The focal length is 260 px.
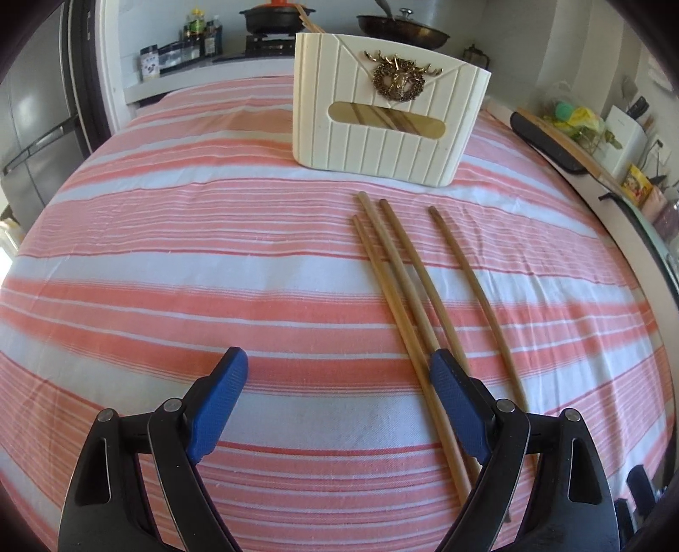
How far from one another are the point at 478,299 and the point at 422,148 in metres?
0.133

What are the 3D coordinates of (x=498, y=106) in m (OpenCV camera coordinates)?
(0.433, -0.469, 0.489)

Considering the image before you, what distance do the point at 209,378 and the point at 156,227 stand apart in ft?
0.458

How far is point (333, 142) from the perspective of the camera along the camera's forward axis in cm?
19.9

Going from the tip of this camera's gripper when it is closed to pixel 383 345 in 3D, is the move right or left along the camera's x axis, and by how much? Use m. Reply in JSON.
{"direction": "right", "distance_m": 0.023}

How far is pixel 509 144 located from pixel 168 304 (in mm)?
579

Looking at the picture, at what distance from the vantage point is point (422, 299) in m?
0.148

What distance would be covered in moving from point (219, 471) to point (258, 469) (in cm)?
1.8

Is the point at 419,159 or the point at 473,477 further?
the point at 419,159

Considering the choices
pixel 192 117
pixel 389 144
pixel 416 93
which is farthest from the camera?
pixel 192 117

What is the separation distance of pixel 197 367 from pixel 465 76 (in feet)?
0.847

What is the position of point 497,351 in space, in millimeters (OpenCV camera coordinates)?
(96, 42, 132)

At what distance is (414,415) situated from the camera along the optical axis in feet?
0.353

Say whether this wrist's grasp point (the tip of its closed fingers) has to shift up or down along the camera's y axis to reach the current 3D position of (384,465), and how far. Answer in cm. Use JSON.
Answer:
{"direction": "down", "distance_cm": 4.5}

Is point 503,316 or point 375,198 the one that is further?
point 375,198

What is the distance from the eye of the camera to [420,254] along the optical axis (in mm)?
170

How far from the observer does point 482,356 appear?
0.129 m

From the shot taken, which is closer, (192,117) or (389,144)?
(389,144)

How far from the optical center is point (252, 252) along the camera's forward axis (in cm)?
15.5

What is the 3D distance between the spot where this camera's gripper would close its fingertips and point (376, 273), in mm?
52

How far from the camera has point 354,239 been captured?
0.560 feet

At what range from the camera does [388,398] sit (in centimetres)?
11.2

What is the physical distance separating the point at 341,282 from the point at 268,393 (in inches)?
2.87

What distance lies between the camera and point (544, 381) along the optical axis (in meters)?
0.120

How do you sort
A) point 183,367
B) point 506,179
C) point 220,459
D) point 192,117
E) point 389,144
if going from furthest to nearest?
1. point 192,117
2. point 506,179
3. point 389,144
4. point 183,367
5. point 220,459

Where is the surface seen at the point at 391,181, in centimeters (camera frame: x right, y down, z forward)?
(4.8, -8.9, 22.0)

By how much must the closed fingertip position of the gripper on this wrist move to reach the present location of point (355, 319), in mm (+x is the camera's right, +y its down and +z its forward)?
(10, -15, 5)
